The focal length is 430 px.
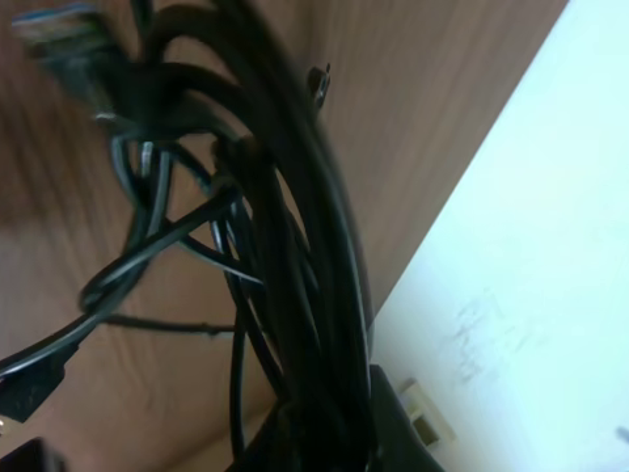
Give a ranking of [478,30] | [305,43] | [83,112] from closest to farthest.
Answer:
[83,112], [305,43], [478,30]

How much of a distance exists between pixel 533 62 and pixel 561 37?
33mm

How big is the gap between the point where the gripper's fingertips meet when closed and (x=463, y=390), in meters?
0.683

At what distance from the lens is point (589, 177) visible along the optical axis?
38.5 cm

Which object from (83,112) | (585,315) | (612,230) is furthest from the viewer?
(585,315)

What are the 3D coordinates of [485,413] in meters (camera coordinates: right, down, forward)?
(0.276, 0.287, 0.662)

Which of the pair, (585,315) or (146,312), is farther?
(585,315)

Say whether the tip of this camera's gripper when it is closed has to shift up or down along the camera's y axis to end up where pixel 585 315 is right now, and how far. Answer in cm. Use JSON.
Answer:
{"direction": "down", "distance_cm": 5.4}

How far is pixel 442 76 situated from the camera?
335 millimetres

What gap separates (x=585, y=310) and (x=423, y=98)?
299 millimetres

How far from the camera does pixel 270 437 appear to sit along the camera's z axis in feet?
0.219

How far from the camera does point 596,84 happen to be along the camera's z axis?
0.350 meters

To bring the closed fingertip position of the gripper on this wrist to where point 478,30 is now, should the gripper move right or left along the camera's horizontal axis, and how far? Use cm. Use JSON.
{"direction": "right", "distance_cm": 11.9}

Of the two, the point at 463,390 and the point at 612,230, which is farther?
the point at 463,390

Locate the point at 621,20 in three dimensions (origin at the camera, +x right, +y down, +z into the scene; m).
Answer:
(0.245, -0.172, 0.317)

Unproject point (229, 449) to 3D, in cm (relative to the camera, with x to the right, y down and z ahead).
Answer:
(-17.8, 45.3, 91.5)

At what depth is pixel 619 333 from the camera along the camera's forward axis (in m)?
0.416

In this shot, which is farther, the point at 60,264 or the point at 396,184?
the point at 396,184

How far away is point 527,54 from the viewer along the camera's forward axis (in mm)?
376

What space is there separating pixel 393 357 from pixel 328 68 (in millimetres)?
705

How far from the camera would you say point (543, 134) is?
0.410 meters

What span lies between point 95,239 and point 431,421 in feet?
2.461

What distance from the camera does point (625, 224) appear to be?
1.217ft

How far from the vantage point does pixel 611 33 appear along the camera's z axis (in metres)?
0.327

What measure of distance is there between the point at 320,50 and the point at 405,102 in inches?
4.33

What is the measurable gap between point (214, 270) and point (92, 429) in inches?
10.51

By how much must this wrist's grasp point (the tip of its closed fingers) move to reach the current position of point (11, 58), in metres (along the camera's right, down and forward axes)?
(-0.123, -0.102, 0.077)
